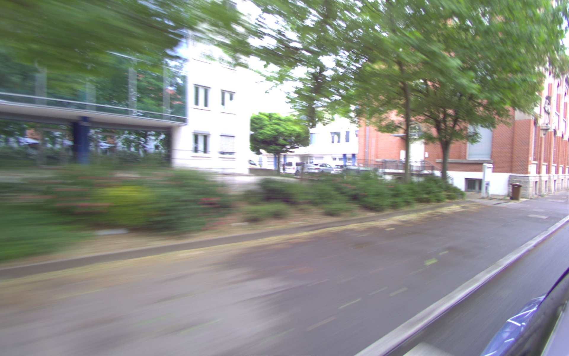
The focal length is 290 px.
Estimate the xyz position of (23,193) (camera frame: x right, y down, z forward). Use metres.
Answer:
(-4.14, 0.29, 4.73)

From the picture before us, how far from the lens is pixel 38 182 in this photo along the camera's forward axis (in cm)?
443

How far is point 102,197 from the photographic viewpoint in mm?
4656

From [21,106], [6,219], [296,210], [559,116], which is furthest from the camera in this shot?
[559,116]

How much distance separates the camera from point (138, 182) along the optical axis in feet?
17.9

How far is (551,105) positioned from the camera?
64.3 feet

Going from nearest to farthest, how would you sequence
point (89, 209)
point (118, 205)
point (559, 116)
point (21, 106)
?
point (89, 209) → point (118, 205) → point (21, 106) → point (559, 116)

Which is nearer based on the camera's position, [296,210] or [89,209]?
[89,209]

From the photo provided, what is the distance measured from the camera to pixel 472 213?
10260mm

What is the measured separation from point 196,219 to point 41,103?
13.3 metres

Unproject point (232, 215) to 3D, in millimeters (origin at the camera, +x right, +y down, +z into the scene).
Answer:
(-1052, 858, 6419)

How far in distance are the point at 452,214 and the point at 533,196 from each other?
11667mm

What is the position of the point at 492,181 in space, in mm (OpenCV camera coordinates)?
(12552, 401, 17480)

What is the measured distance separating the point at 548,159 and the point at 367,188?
21.5 m

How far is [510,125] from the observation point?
1510cm

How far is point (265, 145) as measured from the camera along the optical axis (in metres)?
25.7

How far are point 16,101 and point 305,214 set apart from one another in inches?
570

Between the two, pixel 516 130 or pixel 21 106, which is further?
pixel 516 130

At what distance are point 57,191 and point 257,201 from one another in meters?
4.29

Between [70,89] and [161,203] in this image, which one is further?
[70,89]

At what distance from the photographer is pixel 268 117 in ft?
90.4

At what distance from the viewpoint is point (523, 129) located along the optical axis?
17574 mm

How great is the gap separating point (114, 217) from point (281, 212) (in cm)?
348
